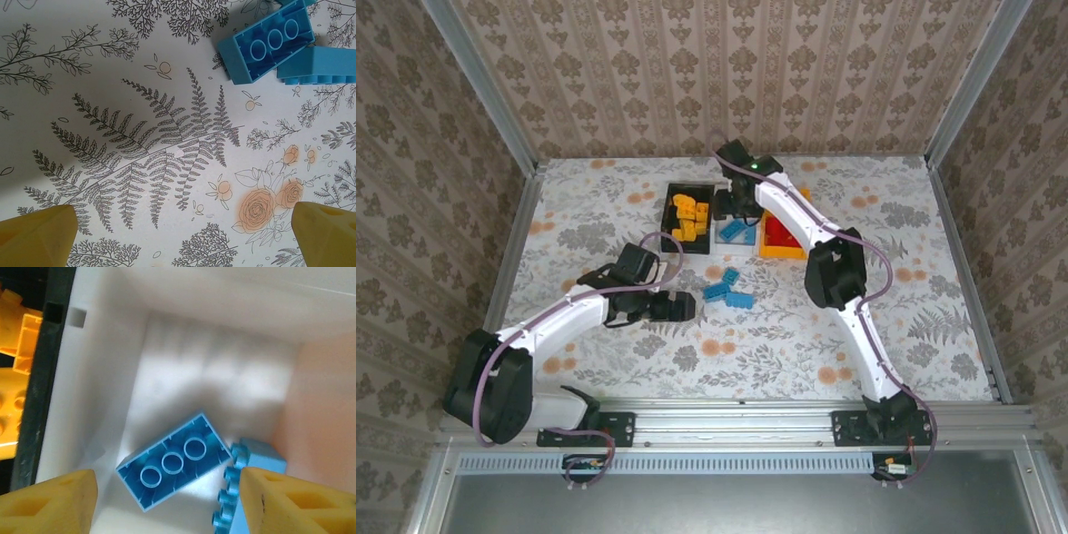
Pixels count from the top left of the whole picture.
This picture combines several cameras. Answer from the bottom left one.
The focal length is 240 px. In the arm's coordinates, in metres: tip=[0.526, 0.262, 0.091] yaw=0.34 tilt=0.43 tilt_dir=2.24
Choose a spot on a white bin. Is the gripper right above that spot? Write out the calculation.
White bin: at (211, 300)
Going straight down, the gripper lands at: (178, 447)
Offset right in the picture ≈ 0.018 m
Offset up in the picture ≈ 0.076 m
Picture right, in the arm's axes = (cos(yaw), sin(yaw)) = (cos(0.34), sin(0.34)) = (0.943, 0.333)
Picture up, in the arm's axes = (-sin(yaw), cos(yaw)) = (-0.333, 0.943)
Move = offset right × picture right + offset up × picture up = 0.018 × (0.943, 0.333) + 0.076 × (-0.333, 0.943) = (-0.008, 0.078) m
Goal = tip + move = (0.526, 0.262) + (-0.008, 0.078) = (0.518, 0.340) m
Distance to move = √((-0.008)² + 0.078²) = 0.078 m
Lined up (within 0.02 m)? 0.078 ≥ 0.02, so no
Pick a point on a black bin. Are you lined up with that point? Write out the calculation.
Black bin: at (53, 365)
Going straight down, the gripper lands at: (178, 447)
Offset right in the picture ≈ -0.040 m
Offset up in the picture ≈ 0.045 m
Picture right, in the arm's axes = (cos(yaw), sin(yaw)) = (cos(0.34), sin(0.34)) = (0.943, 0.333)
Picture up, in the arm's axes = (-sin(yaw), cos(yaw)) = (-0.333, 0.943)
Move = offset right × picture right + offset up × picture up = -0.040 × (0.943, 0.333) + 0.045 × (-0.333, 0.943) = (-0.053, 0.029) m
Goal = tip + move = (0.526, 0.262) + (-0.053, 0.029) = (0.473, 0.291) m
Distance to move = √((-0.053)² + 0.029²) = 0.060 m
Lined up (within 0.02 m)? 0.060 ≥ 0.02, so no
